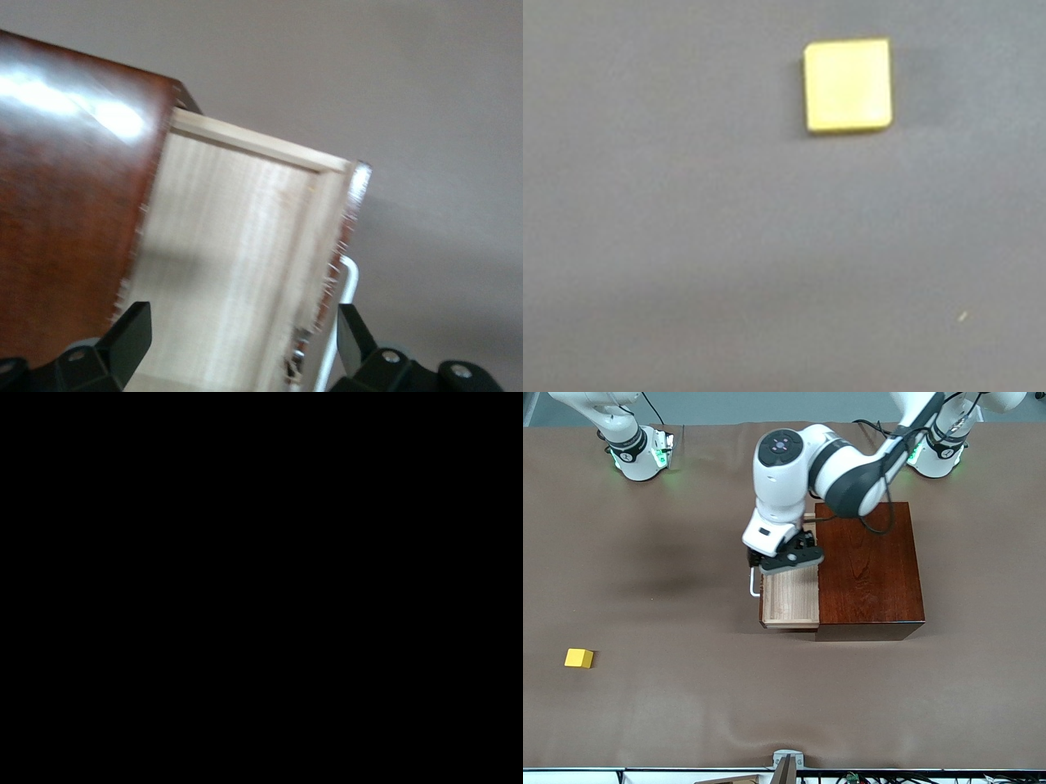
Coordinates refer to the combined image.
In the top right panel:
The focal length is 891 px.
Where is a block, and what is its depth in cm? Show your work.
Location: (847, 86)
Edges: (845, 39), (850, 133)
Size in pixels = sqrt((850 - 845)^2 + (133 - 39)^2) = 94 px
Physical size ≈ 5.4 cm
Distance = focal length * physical size / size in pixels = 891 * 5.4 / 94 = 51.2 cm
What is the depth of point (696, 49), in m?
0.562
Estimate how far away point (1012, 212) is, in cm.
56.8
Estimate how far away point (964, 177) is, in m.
0.566
